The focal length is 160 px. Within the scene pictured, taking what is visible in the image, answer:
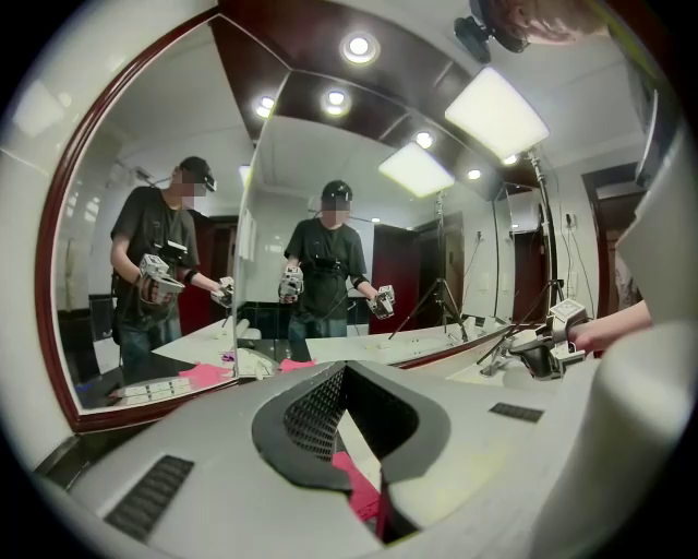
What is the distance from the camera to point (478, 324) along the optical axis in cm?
119.8

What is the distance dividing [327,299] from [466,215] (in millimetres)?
1663

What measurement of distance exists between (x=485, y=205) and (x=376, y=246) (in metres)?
1.271

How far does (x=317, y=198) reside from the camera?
1.865 m

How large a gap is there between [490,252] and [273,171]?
2185 mm

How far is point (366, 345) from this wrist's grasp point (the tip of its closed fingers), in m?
0.903

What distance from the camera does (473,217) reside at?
1.368m

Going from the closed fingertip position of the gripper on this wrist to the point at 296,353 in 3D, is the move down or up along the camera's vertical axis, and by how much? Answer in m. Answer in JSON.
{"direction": "down", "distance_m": 0.339}

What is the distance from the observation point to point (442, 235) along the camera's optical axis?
98.4 centimetres

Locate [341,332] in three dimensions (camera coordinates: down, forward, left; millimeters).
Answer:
(395, 1108, 20)

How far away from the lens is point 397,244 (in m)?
2.091

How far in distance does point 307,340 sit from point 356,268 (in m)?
0.553

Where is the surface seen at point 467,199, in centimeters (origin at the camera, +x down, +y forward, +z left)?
(-82.4, 143.3, -131.7)

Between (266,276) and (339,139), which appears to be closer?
(339,139)

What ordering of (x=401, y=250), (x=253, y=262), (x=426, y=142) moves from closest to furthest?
(x=426, y=142) → (x=253, y=262) → (x=401, y=250)

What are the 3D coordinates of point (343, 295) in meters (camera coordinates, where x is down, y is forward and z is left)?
(0.130, 1.091, 0.012)

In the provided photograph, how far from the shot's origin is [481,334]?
1.043 metres

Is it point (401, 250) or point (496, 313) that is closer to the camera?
point (496, 313)

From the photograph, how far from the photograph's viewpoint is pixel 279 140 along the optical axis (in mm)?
979

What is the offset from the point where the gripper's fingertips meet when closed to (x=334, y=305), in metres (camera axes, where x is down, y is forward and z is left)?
(0.138, 0.949, 0.077)

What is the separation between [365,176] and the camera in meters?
1.426

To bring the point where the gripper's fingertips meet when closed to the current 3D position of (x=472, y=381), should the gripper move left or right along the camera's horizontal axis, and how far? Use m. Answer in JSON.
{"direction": "right", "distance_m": 0.506}

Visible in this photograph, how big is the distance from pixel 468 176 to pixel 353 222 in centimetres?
138.1

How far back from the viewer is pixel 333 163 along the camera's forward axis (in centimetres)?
126.5

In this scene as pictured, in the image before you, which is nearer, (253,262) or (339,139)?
(339,139)

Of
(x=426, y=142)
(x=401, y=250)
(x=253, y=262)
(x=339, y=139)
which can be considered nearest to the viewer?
(x=426, y=142)

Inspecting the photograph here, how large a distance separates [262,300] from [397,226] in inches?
76.75
